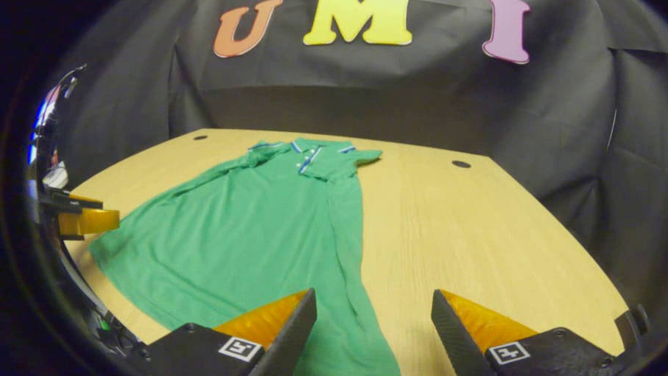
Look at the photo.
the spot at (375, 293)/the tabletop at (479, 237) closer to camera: The spot at (375, 293).
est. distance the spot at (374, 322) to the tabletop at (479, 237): 21cm.
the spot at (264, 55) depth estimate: 68cm.
